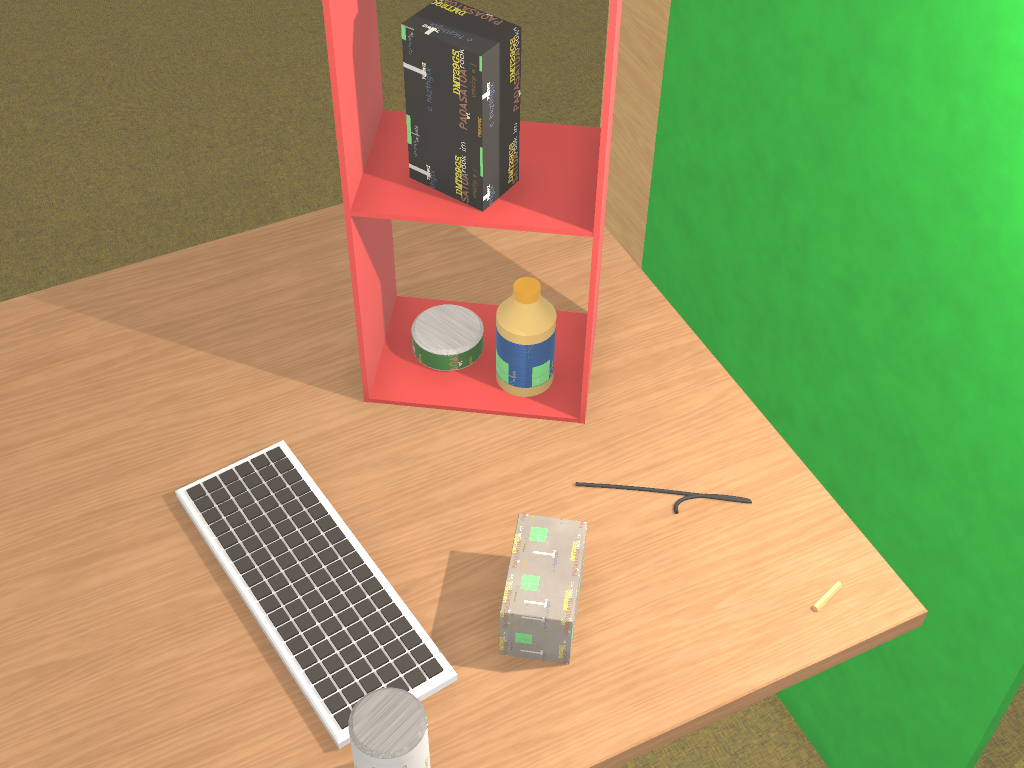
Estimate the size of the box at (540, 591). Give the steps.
Real span: about 13.8 cm
Edges: (531, 658), (551, 517)
Span in the image = sqrt((551 - 531)^2 + (658 - 517)^2) = 142 px
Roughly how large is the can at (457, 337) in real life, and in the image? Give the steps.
Real span: about 8.3 cm
Edges: (412, 337), (483, 337)
Span in the image = 483 - 412 = 71 px
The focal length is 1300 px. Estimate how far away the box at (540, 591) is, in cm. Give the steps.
Depth = focal length * real span / span in the image = 1300 * 13.8 / 142 = 126.3 cm
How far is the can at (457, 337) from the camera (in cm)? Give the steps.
Depth = focal length * real span / span in the image = 1300 * 8.3 / 71 = 152.0 cm
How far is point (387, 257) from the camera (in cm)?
153.4
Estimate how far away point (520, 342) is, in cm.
144.6
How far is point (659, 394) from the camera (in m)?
1.522
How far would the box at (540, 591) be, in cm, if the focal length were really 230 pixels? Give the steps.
Depth = focal length * real span / span in the image = 230 * 13.8 / 142 = 22.4 cm
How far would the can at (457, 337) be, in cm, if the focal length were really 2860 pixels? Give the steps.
Depth = focal length * real span / span in the image = 2860 * 8.3 / 71 = 334.3 cm
